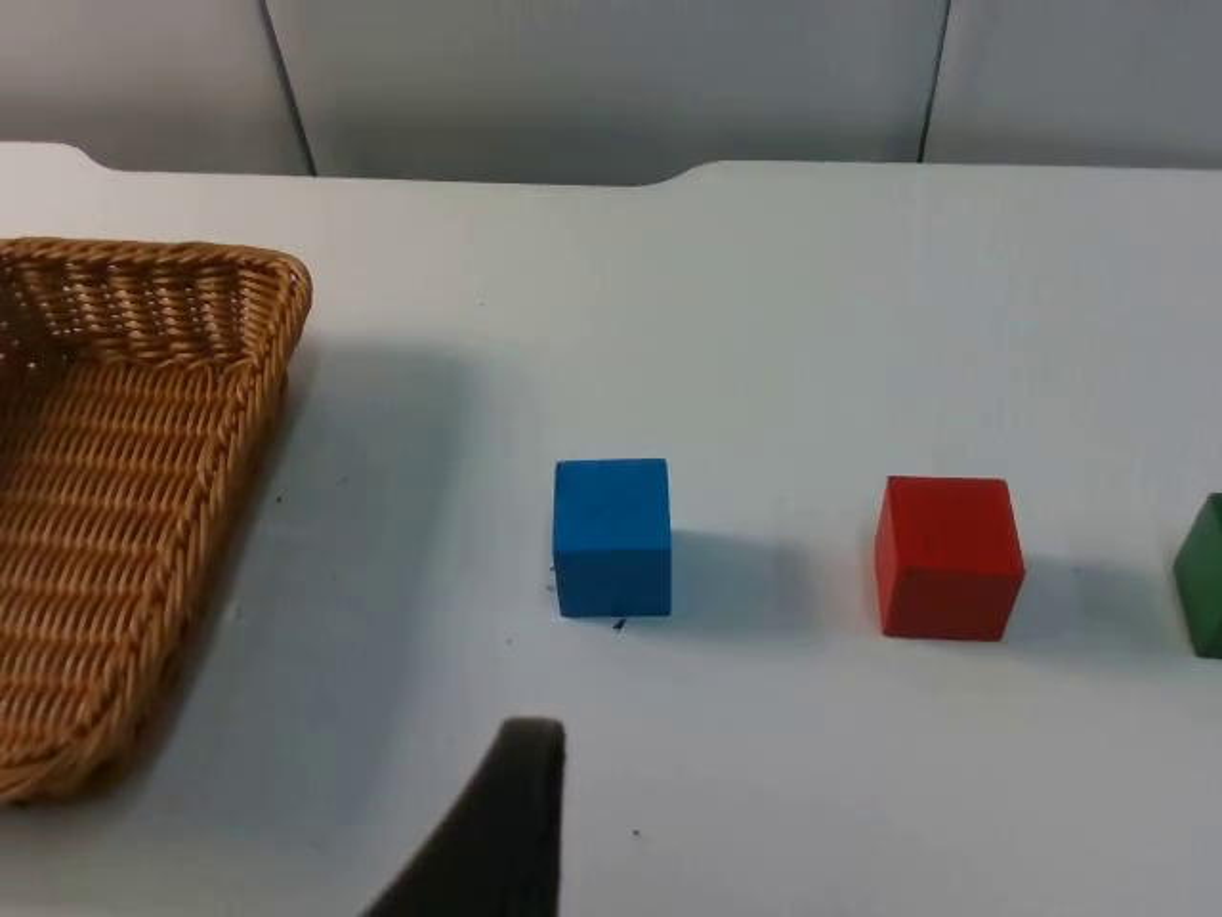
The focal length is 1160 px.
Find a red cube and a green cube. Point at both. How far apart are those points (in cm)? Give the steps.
Red cube: at (949, 554), depth ~ 46.3 cm
Green cube: at (1203, 575), depth ~ 47.8 cm
Difference in the image plane ~ 10.7 cm
Depth difference = 47.8 - 46.3 = 1.5 cm
Straight-line distance = sqrt(difference in the image plane**2 + depth difference**2) = sqrt(10.7**2 + 1.5**2) = 10.8 cm
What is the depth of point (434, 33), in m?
0.715
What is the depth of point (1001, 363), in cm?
59.8
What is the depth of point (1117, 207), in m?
0.676
